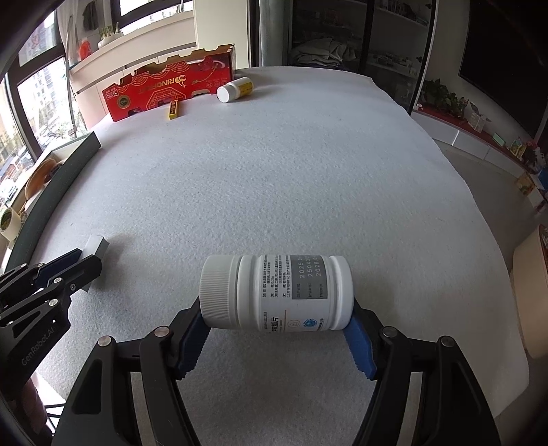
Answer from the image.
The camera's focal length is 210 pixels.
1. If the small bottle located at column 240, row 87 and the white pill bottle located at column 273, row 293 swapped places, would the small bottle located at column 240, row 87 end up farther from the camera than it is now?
No
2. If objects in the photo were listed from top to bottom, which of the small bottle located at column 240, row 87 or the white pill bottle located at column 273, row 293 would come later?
The white pill bottle
